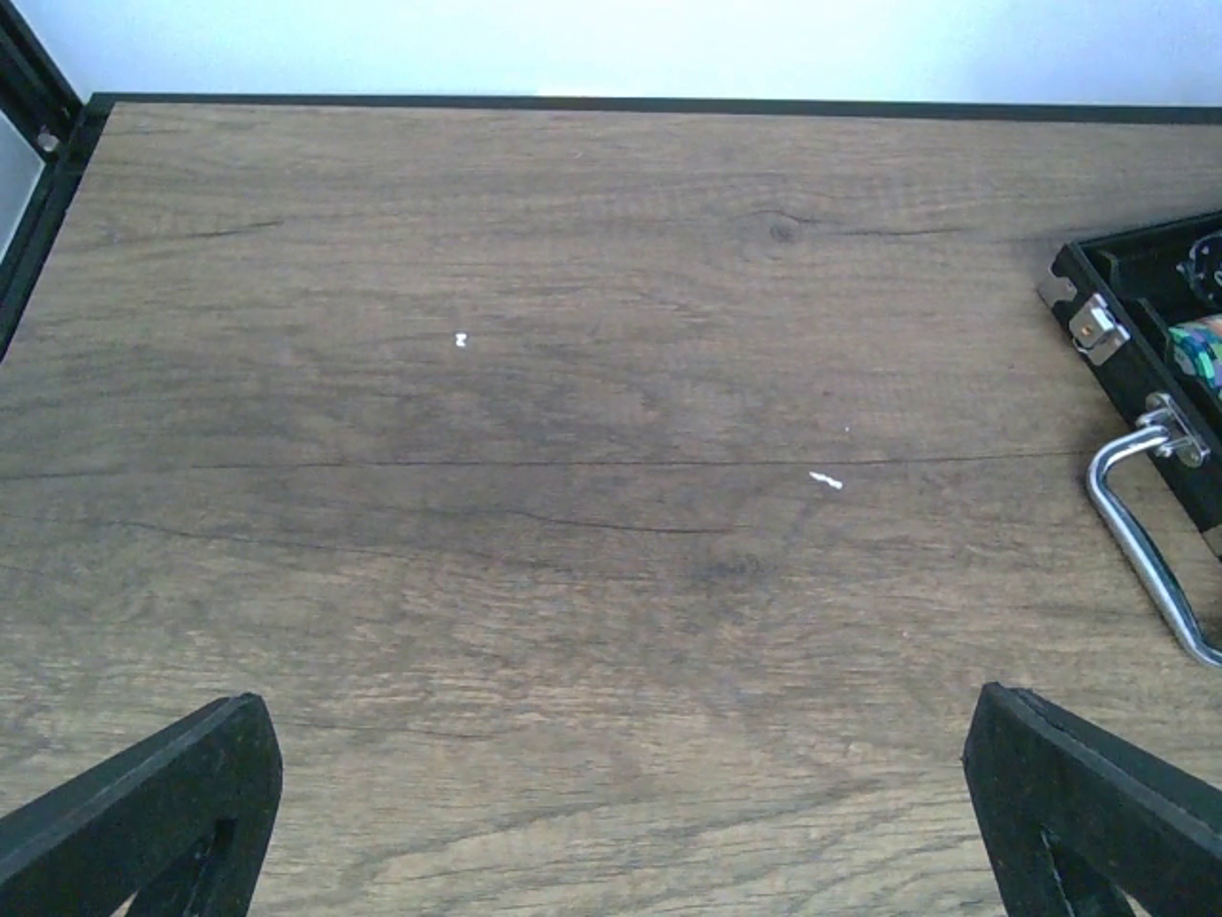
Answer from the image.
(1) Looking at the picture, what's the actual width of the silver latch @ (1100, 335)? (Unit: centimeters) Answer in JSON.
Solution: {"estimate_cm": 2.3}
(2) How far from the silver latch @ (1100, 335) is the chrome handle @ (1159, 434)? (Unit: centimeters) Answer in JSON.
Solution: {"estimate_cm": 5.3}
